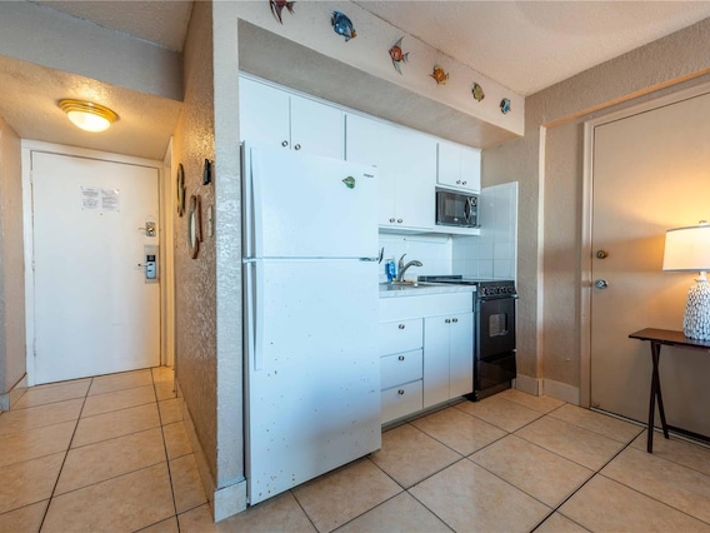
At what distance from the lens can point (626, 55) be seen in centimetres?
216

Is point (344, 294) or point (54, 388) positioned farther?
point (54, 388)

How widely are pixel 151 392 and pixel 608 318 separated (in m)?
3.58

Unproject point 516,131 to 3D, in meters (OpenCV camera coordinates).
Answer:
(1.33, -1.10, 2.69)

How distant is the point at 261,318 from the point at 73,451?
1535 mm

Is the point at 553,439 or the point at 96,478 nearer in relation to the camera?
the point at 96,478

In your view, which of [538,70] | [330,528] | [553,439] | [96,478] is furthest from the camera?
[538,70]

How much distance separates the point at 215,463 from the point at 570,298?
2607 mm

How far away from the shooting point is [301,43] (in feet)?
5.36

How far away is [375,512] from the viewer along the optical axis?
142 cm

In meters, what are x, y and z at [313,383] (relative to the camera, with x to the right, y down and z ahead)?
(-0.20, 0.56, 1.58)

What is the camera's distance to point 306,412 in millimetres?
1560

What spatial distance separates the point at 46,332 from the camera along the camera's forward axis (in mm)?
2860

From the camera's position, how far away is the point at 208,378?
1.55 meters

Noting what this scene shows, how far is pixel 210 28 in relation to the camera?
1432 millimetres

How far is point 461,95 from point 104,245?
3334mm

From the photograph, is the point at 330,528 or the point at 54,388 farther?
the point at 54,388

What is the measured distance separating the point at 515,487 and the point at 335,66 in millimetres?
2342

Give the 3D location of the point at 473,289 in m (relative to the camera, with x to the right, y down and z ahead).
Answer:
(0.91, 0.18, 2.53)

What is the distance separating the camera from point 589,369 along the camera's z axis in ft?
8.00

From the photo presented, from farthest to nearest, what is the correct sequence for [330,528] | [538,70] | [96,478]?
[538,70]
[96,478]
[330,528]

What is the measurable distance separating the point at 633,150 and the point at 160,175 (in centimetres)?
399

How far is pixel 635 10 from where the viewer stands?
1.78m
